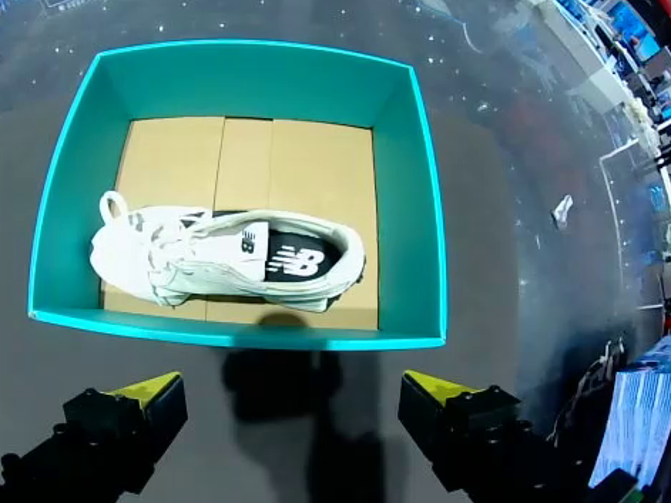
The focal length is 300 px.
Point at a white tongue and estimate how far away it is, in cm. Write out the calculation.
Pixel: (244, 248)
Endpoints: (197, 250), (267, 250)
Apparent span = 267 − 197 = 70 px
Actual span ≈ 6.2 cm
Depth = focal length × actual span / apparent span = 300 × 6.2 / 70 = 26.6 cm
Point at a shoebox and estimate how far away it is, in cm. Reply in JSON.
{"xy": [221, 126], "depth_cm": 37.3}
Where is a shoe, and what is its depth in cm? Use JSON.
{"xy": [164, 254], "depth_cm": 25.9}
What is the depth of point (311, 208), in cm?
37.3
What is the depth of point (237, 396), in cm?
33.4
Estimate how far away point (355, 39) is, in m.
0.437
